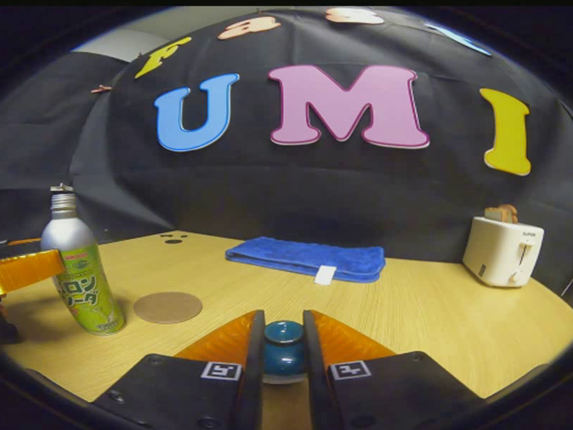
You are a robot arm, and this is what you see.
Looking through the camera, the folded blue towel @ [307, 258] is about 17.7in away.
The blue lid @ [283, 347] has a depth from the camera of 4.0in.
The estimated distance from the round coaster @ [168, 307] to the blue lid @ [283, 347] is 8.4in.
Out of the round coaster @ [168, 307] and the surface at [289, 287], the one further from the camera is the surface at [289, 287].
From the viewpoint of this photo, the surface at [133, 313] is 7.7in away.
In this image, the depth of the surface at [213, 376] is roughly 2.0in.
